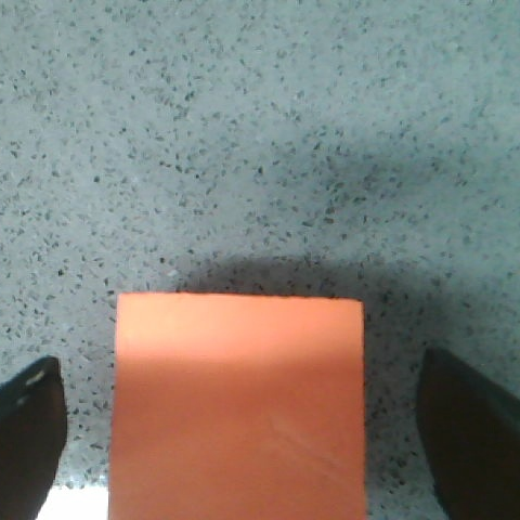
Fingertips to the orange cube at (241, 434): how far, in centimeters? 1.3 centimeters
